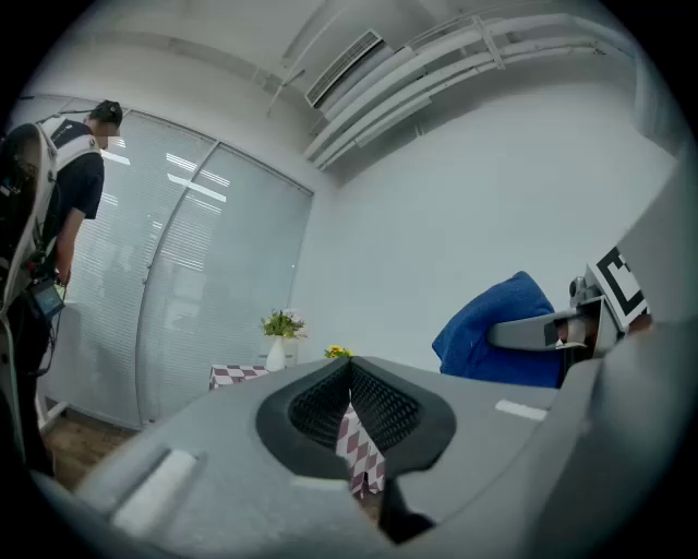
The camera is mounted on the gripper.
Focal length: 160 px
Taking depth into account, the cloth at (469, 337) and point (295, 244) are 151 cm apart.
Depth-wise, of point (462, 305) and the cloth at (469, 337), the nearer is the cloth at (469, 337).
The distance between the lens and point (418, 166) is 108 cm.
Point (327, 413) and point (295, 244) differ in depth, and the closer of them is point (327, 413).
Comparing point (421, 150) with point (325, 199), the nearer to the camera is point (421, 150).
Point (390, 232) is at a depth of 111 cm.
